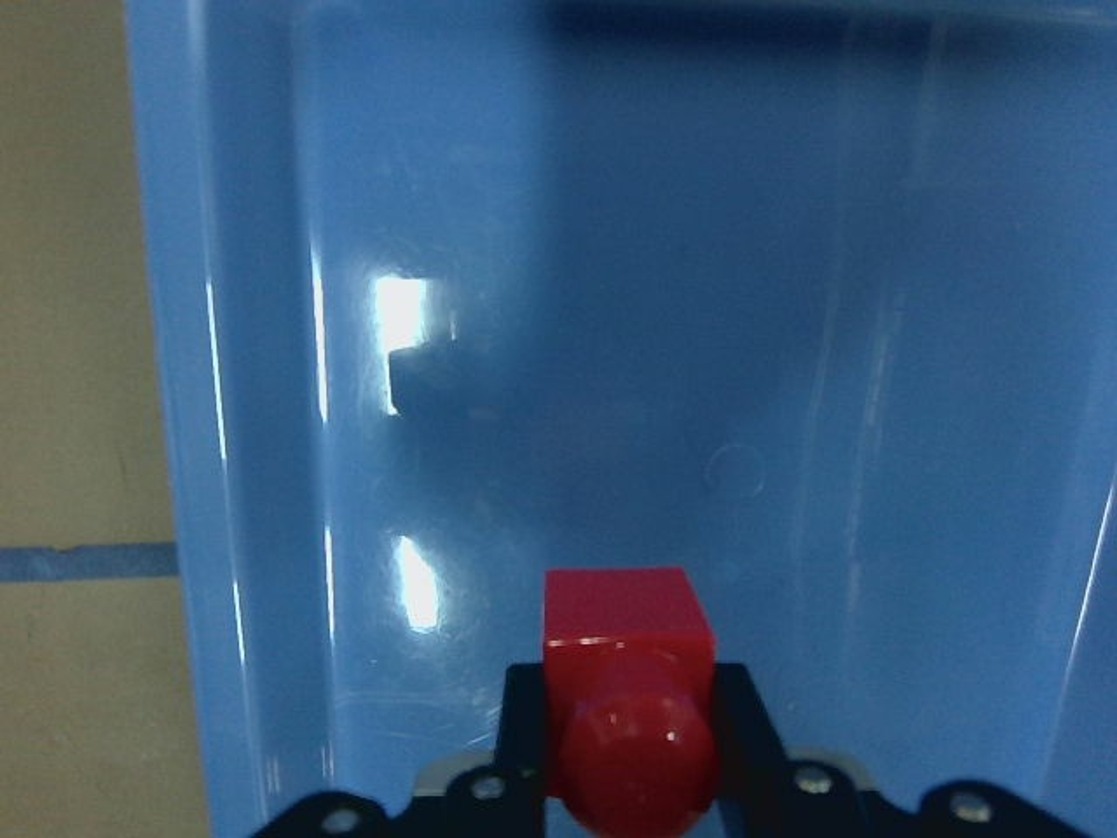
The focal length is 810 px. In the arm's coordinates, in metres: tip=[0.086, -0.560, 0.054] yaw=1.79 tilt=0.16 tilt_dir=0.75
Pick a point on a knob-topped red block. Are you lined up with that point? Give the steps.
Knob-topped red block: at (625, 632)
Spot straight below the gripper: (625, 712)
Error right in the picture ≈ -0.001 m
Error up in the picture ≈ 0.022 m
Picture right, in the arm's axes = (cos(yaw), sin(yaw)) = (cos(1.79), sin(1.79)) = (-0.217, 0.976)
Picture up, in the arm's axes = (-sin(yaw), cos(yaw)) = (-0.976, -0.217)
Move = error right · picture right + error up · picture up = -0.001 · (-0.217, 0.976) + 0.022 · (-0.976, -0.217) = (-0.021, -0.006) m
New position = tip + move = (0.086, -0.560) + (-0.021, -0.006) = (0.065, -0.566) m
Length of the move = √((-0.021)² + (-0.006)²) = 0.022 m
Lined up (within 0.02 m)? 0.022 ≥ 0.02, so no
